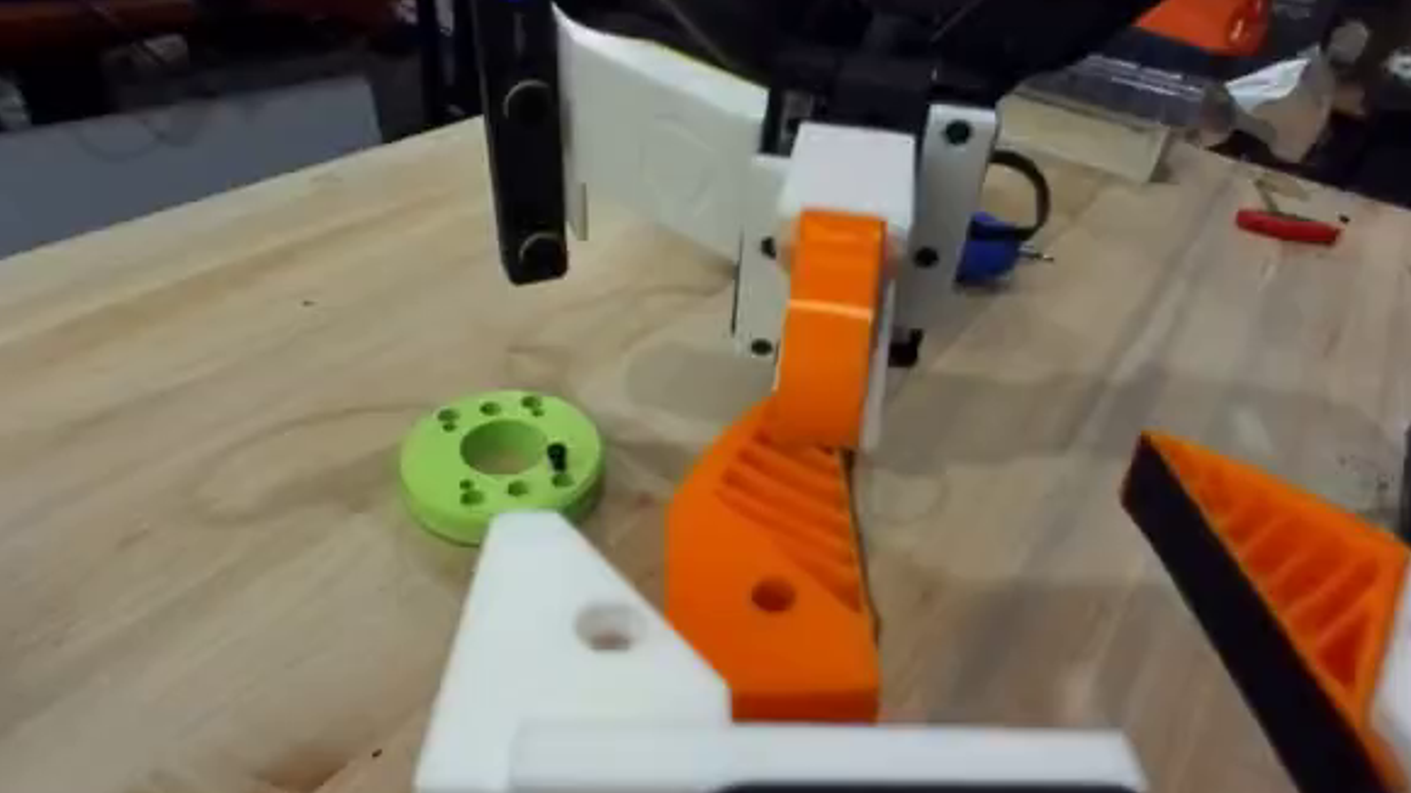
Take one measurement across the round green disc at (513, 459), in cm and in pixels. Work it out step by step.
Physical size ≈ 8.6 cm
Edge pixels: (406, 486), (599, 439)
Size in the image = √((599 - 406)² + (486 - 439)²) = 199 px
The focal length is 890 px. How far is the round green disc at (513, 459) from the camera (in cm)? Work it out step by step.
Distance from the camera = focal length · physical size / size in the image = 890 · 8.6 / 199 = 38.5 cm
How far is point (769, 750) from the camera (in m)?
0.08
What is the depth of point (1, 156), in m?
1.25
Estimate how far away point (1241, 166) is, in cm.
86.8
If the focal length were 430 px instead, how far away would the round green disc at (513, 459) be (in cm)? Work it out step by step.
Distance from the camera = focal length · physical size / size in the image = 430 · 8.6 / 199 = 18.6 cm
